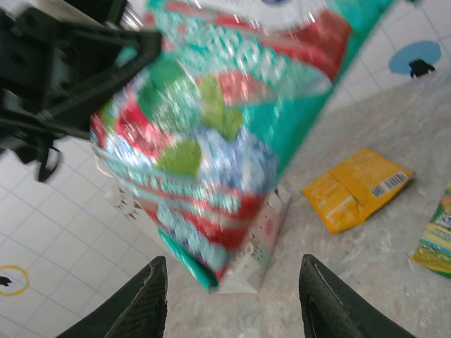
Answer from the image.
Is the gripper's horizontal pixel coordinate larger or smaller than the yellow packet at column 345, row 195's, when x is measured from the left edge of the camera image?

smaller

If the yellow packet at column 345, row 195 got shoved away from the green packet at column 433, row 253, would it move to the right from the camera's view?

no

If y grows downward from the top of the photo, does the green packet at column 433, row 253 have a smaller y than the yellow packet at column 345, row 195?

no

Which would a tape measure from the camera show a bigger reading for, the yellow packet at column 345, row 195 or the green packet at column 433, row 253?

the yellow packet

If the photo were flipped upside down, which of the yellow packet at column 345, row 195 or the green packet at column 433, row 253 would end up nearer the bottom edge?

the yellow packet

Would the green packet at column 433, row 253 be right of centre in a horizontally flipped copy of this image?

no

